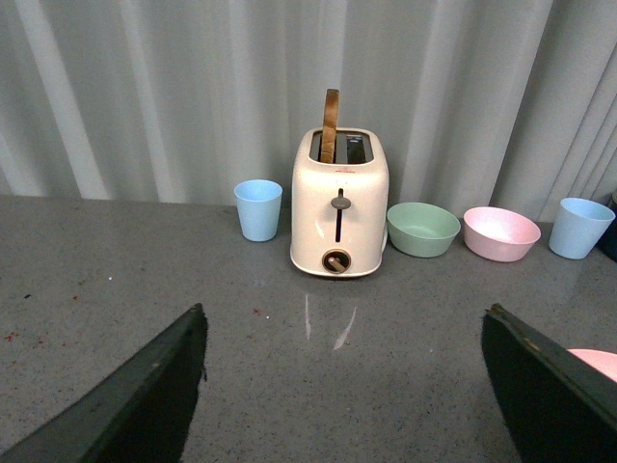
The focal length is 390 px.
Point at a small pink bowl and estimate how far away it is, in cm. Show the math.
Position in the image: (496, 240)
Endpoints: (464, 228), (534, 242)
Size in pixels = sqrt((534 - 464)**2 + (242 - 228)**2) = 71 px
Real size ~ 11.0 cm
Depth = focal length * real size / size in pixels = 390 * 11.0 / 71 = 60.4 cm
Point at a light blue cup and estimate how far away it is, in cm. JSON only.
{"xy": [583, 219], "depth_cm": 59.0}
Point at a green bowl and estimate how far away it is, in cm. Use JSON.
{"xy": [422, 229], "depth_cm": 69.2}
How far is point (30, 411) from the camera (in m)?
0.37
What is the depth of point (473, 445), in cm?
35.7
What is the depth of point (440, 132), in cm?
66.1
